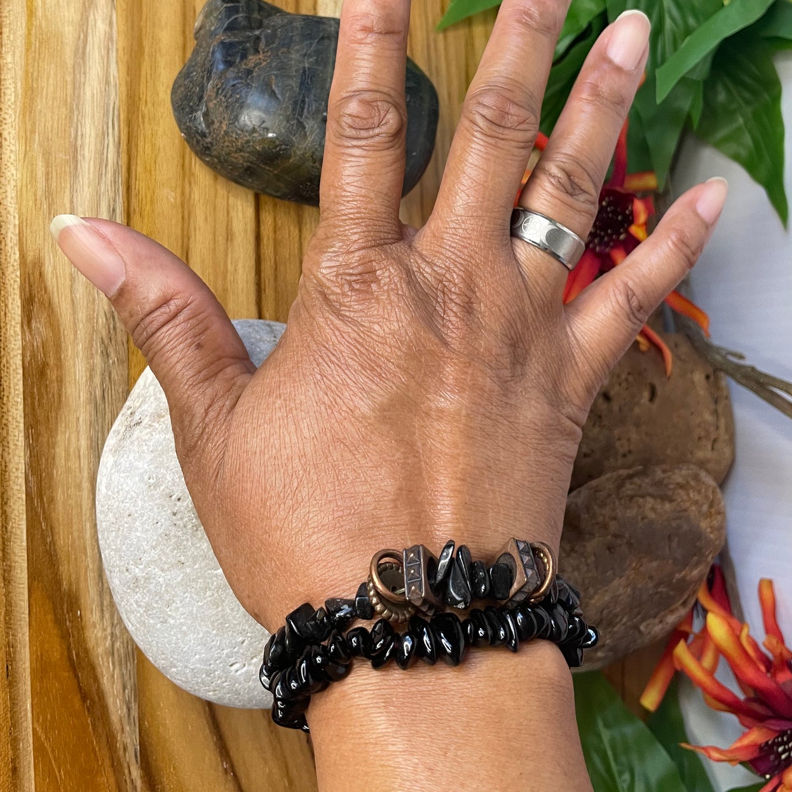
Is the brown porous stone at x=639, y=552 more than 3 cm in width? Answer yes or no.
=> yes
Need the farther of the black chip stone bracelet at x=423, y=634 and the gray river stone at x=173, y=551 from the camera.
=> The gray river stone is the more distant one.
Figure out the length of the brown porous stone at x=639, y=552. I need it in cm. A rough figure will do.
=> Roughly 7 cm.
